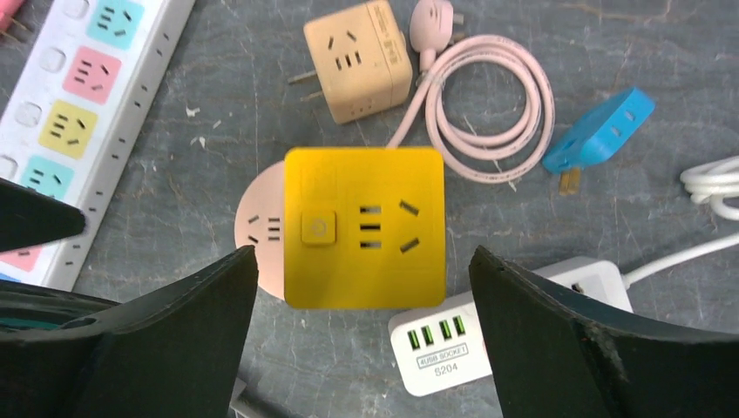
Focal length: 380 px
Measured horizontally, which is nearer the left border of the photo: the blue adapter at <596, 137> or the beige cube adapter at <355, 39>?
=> the beige cube adapter
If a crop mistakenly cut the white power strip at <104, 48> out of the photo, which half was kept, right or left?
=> right
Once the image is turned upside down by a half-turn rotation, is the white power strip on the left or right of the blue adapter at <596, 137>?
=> right
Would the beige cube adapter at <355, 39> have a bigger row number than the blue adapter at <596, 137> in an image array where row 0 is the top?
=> no
